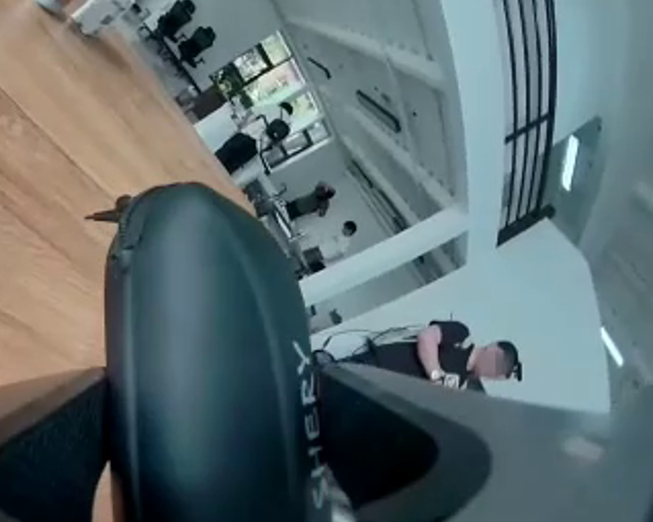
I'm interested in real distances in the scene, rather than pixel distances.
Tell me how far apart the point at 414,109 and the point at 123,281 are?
3764 mm

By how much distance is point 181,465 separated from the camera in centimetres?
7.7

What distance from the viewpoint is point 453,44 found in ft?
6.276

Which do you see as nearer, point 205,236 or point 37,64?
point 205,236

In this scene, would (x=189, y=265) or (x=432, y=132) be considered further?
(x=432, y=132)

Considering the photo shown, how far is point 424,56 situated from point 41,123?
10.481 ft

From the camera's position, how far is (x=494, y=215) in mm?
3453

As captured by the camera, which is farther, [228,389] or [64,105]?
[64,105]

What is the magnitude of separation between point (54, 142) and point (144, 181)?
151 millimetres

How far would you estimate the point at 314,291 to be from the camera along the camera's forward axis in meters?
3.473

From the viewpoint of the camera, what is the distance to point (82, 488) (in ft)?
0.212

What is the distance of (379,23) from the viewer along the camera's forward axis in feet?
9.088

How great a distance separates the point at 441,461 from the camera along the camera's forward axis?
64 mm

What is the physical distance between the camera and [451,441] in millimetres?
69

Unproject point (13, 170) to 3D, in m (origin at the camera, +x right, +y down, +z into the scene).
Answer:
(-0.229, -0.063, 0.145)

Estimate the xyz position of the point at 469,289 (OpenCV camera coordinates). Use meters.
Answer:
(1.619, 0.338, 3.669)

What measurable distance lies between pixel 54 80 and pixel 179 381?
374mm

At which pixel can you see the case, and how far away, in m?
[209,439], 0.081 m
